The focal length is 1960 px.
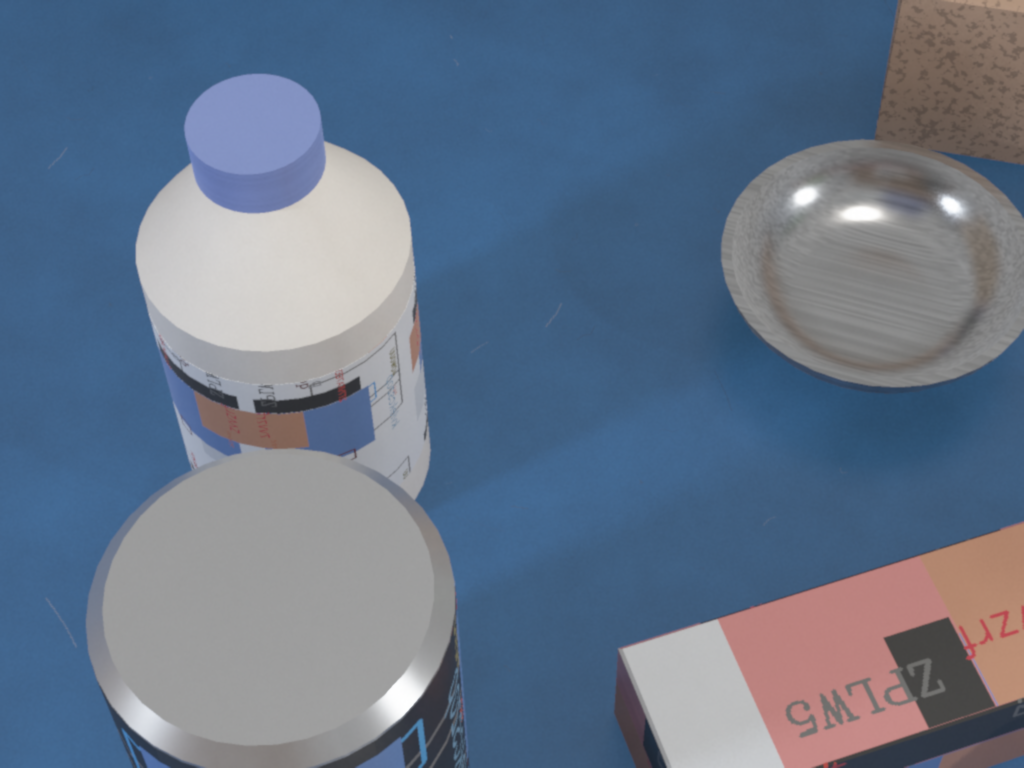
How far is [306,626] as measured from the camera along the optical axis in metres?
0.386

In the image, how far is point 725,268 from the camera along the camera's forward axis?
54.8 centimetres

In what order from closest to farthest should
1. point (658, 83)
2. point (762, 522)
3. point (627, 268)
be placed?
point (762, 522)
point (627, 268)
point (658, 83)

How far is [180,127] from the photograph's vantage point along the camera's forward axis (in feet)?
2.007

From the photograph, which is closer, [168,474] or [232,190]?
[232,190]

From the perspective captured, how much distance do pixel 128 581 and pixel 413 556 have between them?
2.25 inches

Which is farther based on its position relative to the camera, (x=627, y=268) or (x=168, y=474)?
(x=627, y=268)

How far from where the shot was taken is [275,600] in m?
0.389

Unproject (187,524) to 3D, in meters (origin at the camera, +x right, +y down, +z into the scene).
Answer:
(-0.066, 0.029, 0.400)

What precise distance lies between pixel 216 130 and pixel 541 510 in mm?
152

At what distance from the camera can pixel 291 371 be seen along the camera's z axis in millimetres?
454

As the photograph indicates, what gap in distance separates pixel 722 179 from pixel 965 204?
0.241ft

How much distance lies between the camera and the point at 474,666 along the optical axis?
502 mm

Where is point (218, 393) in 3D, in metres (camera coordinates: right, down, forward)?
(-0.070, 0.002, 0.465)

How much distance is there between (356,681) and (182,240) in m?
0.122

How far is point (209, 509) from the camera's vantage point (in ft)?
1.318

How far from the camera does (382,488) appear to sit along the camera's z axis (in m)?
0.404
